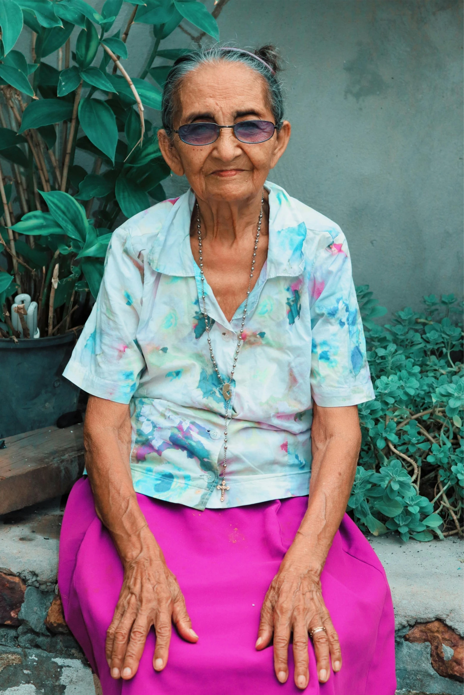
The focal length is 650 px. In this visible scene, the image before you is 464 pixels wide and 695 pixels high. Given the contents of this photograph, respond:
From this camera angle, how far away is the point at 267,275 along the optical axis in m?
1.83

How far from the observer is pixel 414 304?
3.23m

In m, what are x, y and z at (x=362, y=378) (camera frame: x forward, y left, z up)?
(1.84, -0.37, -0.09)

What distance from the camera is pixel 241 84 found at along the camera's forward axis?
1.71m

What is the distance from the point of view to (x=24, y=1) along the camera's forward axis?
2.03 meters

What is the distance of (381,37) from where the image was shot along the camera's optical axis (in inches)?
112

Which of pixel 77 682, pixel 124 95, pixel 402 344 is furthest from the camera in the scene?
pixel 402 344

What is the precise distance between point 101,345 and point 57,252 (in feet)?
2.30

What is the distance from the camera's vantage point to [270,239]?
1.85 m

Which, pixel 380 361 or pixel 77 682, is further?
pixel 380 361

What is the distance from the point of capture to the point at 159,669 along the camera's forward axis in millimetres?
1414

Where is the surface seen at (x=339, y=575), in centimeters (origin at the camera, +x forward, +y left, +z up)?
(171, -28, -60)

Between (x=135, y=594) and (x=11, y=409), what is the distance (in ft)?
4.06

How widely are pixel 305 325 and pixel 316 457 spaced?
38cm

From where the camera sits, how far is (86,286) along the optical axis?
8.02ft

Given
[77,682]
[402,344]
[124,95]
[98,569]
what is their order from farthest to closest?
[402,344]
[124,95]
[77,682]
[98,569]

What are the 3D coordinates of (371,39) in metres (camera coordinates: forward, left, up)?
(2.85, -0.61, 1.36)

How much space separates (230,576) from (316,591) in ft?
0.70

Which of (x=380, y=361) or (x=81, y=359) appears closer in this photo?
(x=81, y=359)

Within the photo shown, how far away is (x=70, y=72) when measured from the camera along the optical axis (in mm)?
2250

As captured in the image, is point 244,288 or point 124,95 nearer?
point 244,288

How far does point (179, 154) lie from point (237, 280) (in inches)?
15.5

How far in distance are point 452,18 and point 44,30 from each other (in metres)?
1.77
